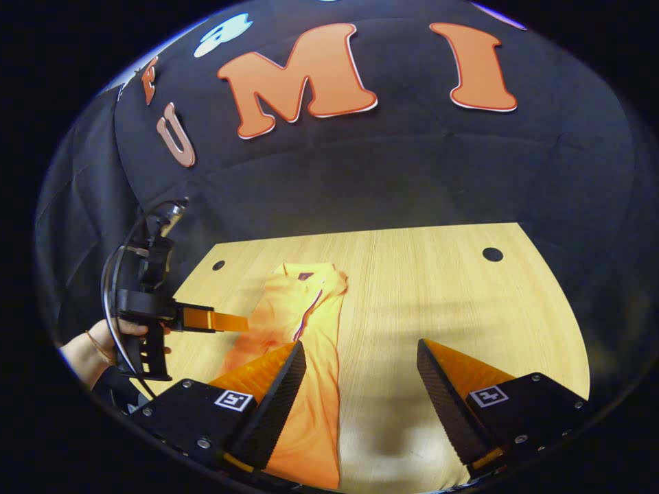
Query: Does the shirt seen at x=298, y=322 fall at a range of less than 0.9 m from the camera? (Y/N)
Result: Y
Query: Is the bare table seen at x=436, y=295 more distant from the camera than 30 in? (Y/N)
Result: N
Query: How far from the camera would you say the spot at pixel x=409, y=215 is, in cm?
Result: approx. 57.2 cm
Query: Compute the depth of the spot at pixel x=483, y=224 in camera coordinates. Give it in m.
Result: approx. 0.518 m
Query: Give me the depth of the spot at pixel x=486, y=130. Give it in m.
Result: approx. 0.325 m
